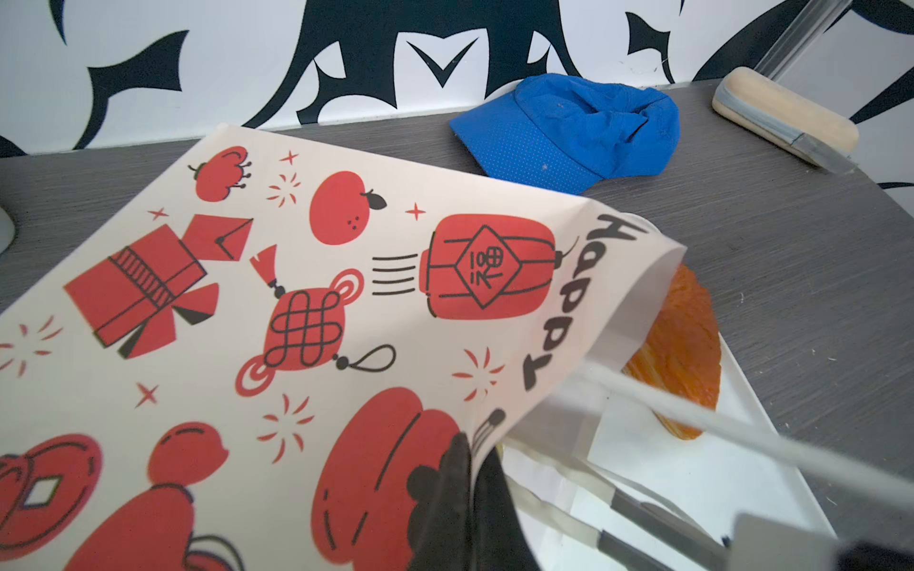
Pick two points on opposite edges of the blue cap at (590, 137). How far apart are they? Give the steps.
Real span ≈ 25.5 cm
Edges: (456, 117), (674, 150)
Apparent span = √((674 − 456)² + (150 − 117)²) = 220 px
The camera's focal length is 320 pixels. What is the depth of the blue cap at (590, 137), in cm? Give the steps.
Depth = focal length × real span ÷ apparent span = 320 × 25.5 ÷ 220 = 37.1 cm
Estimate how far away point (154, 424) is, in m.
0.134
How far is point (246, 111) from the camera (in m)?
0.361
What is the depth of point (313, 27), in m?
0.323
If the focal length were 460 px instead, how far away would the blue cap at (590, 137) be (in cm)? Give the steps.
Depth = focal length × real span ÷ apparent span = 460 × 25.5 ÷ 220 = 53.3 cm
